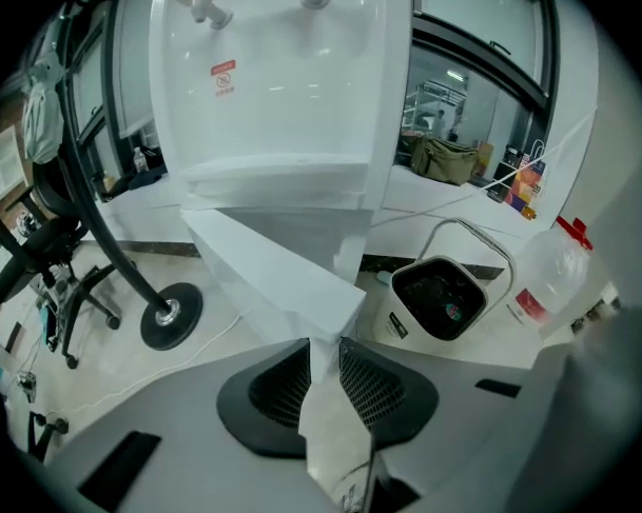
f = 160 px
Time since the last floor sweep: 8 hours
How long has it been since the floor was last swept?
8 hours

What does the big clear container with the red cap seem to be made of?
It seems to be made of see-through plastic.

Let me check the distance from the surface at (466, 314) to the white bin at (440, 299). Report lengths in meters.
0.085

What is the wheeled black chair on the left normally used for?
Sitting on

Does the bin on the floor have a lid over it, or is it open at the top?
It is open at the top, so you can see its dark inside.

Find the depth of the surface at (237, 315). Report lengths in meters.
0.481

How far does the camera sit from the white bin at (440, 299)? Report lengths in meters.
0.375

